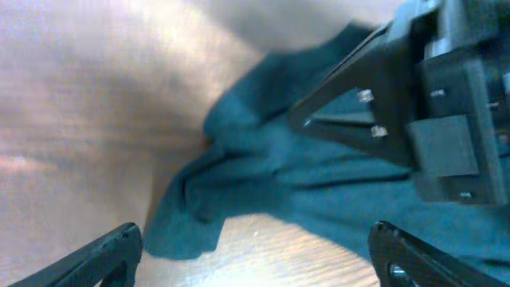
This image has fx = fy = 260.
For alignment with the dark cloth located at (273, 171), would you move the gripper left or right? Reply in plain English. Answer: The side of the gripper that the dark cloth located at (273, 171) is on is the right.
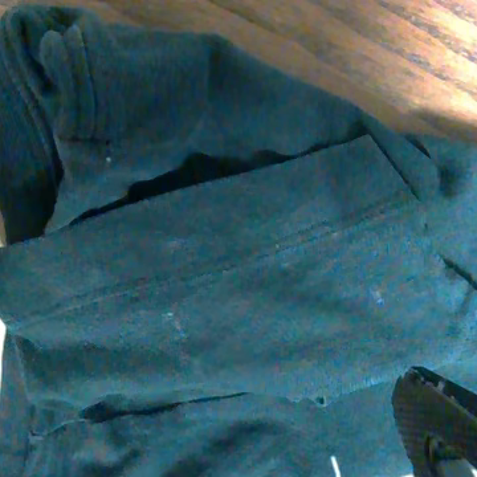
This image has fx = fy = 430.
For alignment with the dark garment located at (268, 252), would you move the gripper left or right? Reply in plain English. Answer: The side of the gripper that the dark garment located at (268, 252) is on is the right.
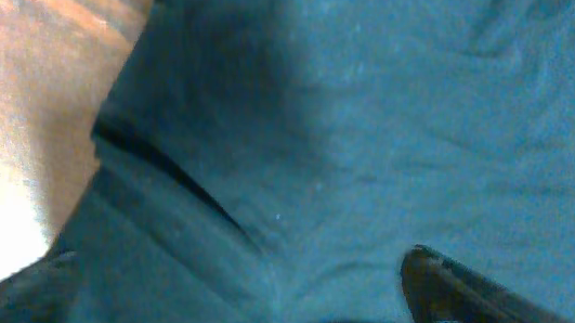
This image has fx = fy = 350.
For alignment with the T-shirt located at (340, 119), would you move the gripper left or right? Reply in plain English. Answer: The side of the gripper that the T-shirt located at (340, 119) is on is the right.
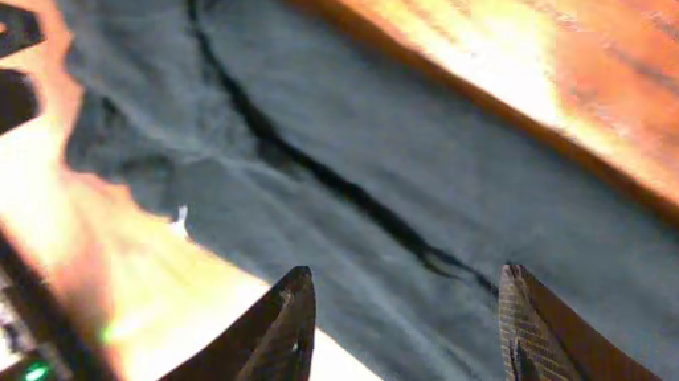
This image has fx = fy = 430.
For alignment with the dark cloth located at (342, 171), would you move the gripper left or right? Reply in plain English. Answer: The side of the gripper that the dark cloth located at (342, 171) is on is the left.
